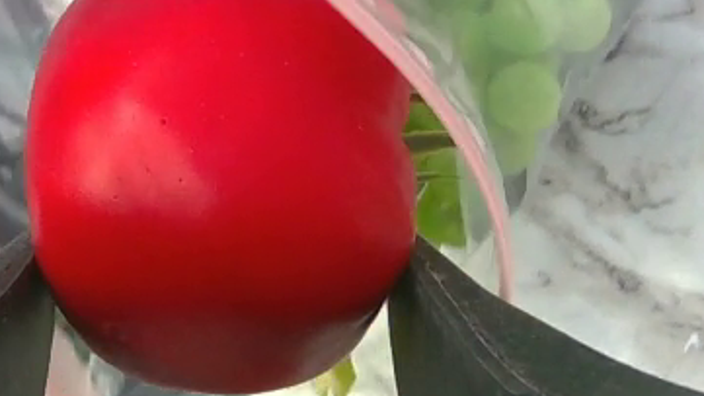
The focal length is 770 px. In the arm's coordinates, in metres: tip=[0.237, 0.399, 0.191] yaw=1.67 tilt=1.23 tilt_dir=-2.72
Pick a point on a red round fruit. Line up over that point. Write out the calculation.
Red round fruit: pixel (221, 168)
Where the gripper would land: (227, 249)
Gap right in the image ≈ 0.029 m
Gap up in the image ≈ 0.007 m
Image right, in the arm's axes = (cos(yaw), sin(yaw)) = (cos(1.67), sin(1.67)) = (-0.099, 0.995)
Image up, in the arm's axes = (-sin(yaw), cos(yaw)) = (-0.995, -0.099)
Move = gap right × image right + gap up × image up = 0.029 × (-0.099, 0.995) + 0.007 × (-0.995, -0.099) = (-0.010, 0.028) m
New position = tip + move = (0.237, 0.399) + (-0.010, 0.028) = (0.227, 0.427) m
Distance to move = √((-0.010)² + 0.028²) = 0.030 m
Lined up already (within 0.02 m)? 0.030 ≥ 0.02, so no
